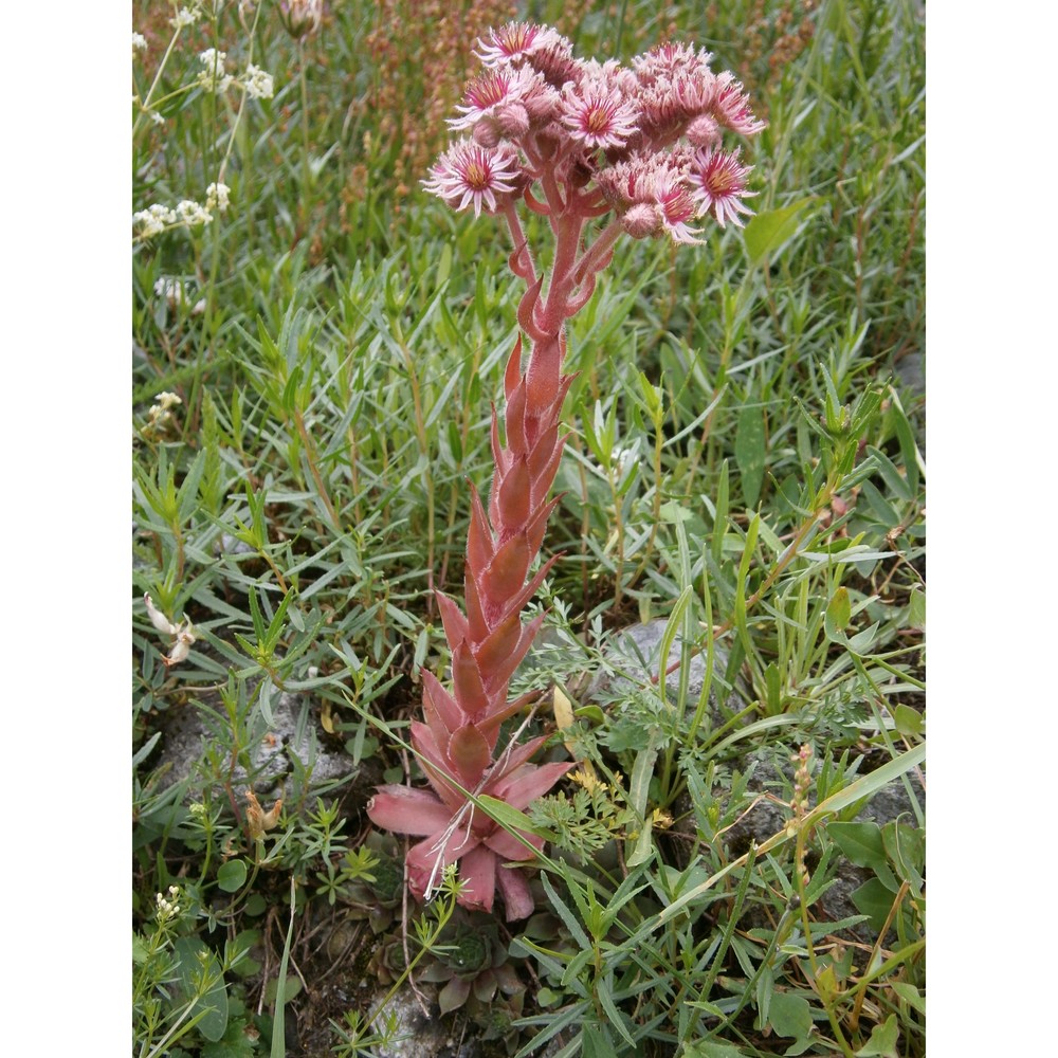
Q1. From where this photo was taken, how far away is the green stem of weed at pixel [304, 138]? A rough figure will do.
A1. 0.67 m

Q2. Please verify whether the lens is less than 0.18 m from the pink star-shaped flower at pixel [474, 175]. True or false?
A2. false

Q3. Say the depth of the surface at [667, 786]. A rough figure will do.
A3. 0.46 m

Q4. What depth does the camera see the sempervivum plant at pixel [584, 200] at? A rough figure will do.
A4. 0.38 m

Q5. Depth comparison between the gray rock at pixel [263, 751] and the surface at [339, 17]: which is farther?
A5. the surface at [339, 17]

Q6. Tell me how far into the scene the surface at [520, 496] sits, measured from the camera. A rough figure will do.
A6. 0.39 m

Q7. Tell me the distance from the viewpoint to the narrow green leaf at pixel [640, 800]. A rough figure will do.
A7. 0.44 m

